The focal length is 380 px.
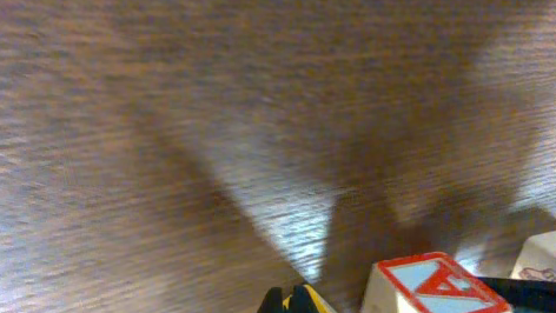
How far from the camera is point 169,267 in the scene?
3.62 inches

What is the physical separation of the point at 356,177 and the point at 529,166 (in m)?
0.07

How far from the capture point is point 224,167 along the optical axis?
0.09 m

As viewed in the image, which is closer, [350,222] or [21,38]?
[21,38]

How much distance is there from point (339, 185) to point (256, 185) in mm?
24

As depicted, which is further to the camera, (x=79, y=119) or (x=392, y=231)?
(x=392, y=231)

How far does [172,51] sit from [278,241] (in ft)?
0.18

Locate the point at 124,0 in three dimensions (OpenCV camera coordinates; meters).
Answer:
(-0.027, -0.027, 0.069)

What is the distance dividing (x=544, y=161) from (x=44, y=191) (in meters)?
0.15

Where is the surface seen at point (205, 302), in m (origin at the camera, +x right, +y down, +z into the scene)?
(-0.019, 0.039, 0.100)

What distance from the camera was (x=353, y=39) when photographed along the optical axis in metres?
0.09

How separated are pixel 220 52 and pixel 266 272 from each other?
59 millimetres

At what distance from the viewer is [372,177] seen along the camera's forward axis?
10.5cm

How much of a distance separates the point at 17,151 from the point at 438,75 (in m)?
0.10

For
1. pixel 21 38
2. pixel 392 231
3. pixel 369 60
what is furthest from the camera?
pixel 392 231

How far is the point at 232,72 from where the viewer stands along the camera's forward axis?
8.0 centimetres

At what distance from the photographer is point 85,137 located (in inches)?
2.94

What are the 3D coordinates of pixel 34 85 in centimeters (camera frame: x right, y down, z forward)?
(-4.2, -1.2, 6.8)

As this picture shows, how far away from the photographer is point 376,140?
0.330 ft

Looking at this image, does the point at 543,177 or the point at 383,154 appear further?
the point at 543,177

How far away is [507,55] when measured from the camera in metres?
0.11

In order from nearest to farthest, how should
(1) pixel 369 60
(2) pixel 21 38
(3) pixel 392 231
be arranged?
(2) pixel 21 38, (1) pixel 369 60, (3) pixel 392 231

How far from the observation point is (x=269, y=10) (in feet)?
0.26
